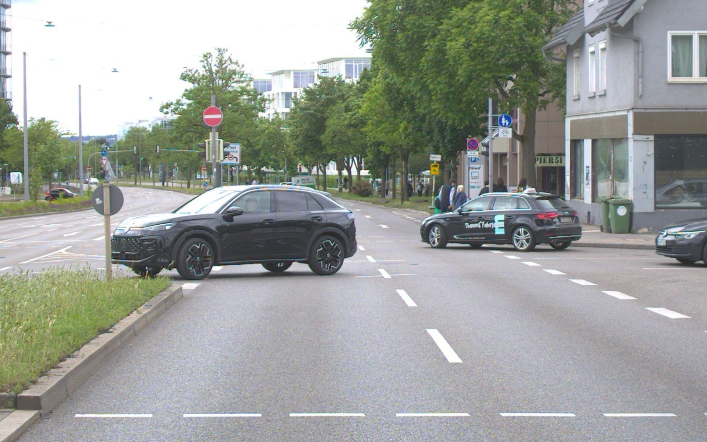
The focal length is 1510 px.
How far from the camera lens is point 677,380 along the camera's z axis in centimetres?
1210

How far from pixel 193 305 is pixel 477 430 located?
971 cm

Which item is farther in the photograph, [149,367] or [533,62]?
[533,62]

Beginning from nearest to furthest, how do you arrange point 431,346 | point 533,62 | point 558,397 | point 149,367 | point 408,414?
1. point 408,414
2. point 558,397
3. point 149,367
4. point 431,346
5. point 533,62

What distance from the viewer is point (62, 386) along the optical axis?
34.7ft

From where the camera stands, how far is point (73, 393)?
35.0ft

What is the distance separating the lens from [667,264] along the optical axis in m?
30.6

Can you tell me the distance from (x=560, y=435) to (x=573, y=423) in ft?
1.69

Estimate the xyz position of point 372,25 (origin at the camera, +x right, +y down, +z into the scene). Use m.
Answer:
(0.82, -8.16, 63.26)

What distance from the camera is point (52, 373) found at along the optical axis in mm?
10801

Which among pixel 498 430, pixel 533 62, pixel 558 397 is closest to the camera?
pixel 498 430

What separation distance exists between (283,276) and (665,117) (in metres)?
21.3

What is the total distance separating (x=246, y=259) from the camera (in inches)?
992

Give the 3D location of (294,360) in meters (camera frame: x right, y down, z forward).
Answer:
(-0.51, 1.21, 13.16)

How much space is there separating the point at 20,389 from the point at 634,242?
2963 centimetres

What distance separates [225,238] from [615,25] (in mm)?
22417

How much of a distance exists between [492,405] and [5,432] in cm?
350

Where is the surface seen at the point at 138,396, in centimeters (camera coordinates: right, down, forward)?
(-156, 127, 1097)

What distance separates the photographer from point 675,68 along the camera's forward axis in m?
43.7

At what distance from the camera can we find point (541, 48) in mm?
57925

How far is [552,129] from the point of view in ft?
244

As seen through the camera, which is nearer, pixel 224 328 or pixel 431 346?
pixel 431 346
